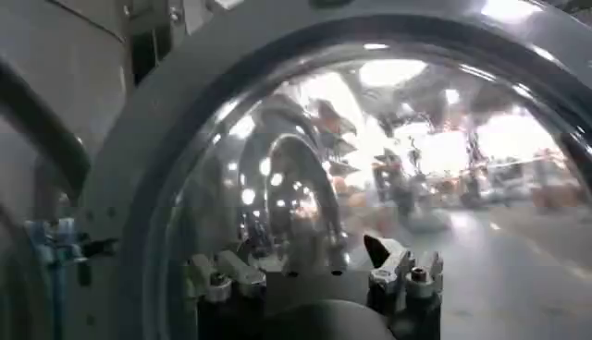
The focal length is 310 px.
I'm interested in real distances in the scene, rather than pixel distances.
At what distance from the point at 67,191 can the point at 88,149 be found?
0.05m

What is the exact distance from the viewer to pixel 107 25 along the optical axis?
36.6 cm

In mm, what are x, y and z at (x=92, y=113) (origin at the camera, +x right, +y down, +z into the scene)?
(-225, -67, 333)

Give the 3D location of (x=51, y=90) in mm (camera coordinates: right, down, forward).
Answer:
(-242, -83, 298)

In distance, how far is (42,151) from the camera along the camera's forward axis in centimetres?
28.6

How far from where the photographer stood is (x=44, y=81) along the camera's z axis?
294 mm

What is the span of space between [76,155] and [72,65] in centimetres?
9.8

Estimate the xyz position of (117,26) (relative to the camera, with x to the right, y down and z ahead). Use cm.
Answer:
(-22.5, -18.5, 37.9)

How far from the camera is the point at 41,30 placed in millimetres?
296

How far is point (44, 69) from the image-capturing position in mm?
295

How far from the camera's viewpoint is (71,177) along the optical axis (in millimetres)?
304

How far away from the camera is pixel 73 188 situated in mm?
305

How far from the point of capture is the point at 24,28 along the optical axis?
28.4cm

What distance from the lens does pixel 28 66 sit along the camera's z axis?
11.09 inches
